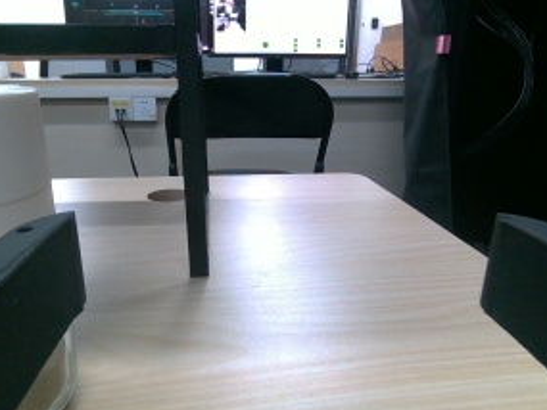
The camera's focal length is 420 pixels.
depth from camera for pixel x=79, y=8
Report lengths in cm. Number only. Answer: 160.8
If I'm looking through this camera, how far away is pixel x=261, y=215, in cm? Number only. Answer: 42.3
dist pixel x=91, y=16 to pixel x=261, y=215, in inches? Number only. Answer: 63.1
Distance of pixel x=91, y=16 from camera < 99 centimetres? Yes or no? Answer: No
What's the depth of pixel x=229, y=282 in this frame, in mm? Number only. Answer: 294
